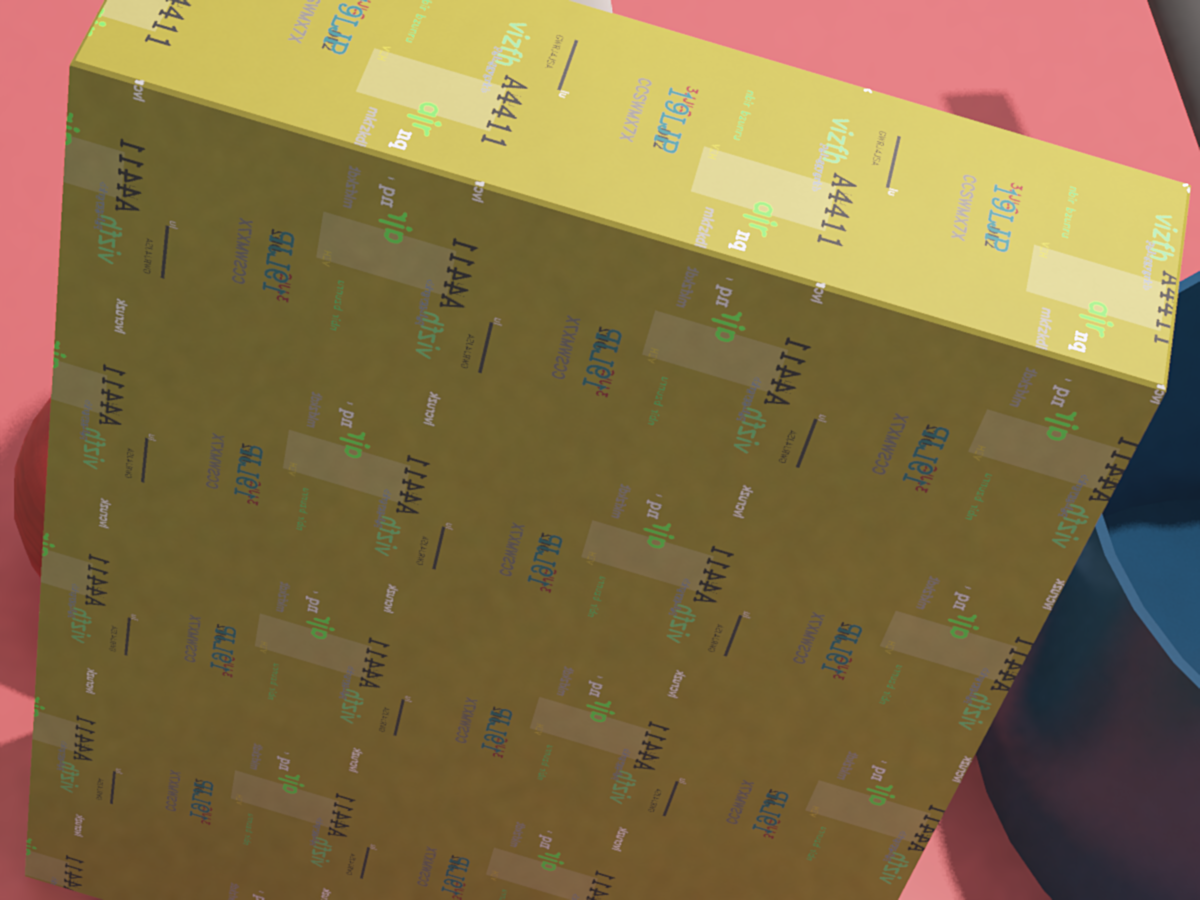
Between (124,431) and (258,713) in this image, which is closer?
(124,431)

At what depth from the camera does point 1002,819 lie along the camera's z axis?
0.800 metres

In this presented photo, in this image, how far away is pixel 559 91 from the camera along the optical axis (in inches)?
20.87

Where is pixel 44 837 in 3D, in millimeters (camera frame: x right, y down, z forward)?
(-142, 99, 716)

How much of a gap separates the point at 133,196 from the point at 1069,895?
0.373 m

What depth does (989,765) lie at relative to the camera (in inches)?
31.66

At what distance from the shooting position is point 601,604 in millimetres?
594

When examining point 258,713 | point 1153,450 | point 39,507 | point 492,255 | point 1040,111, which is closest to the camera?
point 492,255

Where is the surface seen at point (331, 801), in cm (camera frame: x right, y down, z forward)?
(-6.5, 8.4, 67.3)

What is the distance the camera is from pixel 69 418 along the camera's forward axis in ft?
1.927

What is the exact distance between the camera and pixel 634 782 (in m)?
0.639

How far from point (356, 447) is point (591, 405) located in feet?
0.181

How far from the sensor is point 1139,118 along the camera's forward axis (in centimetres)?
100.6

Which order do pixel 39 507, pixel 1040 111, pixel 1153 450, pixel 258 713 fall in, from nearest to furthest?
pixel 258 713 < pixel 39 507 < pixel 1153 450 < pixel 1040 111

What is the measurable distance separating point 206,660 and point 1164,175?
0.475 m

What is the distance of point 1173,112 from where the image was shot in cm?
101.2

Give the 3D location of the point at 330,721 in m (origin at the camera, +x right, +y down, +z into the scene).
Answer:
(-0.062, 0.063, 0.649)

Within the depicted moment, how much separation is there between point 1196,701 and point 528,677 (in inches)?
7.26

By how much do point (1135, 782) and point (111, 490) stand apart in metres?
0.289

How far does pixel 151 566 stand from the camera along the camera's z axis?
0.620 metres

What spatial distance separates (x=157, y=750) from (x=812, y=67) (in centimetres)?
42.0

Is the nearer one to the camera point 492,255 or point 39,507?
point 492,255
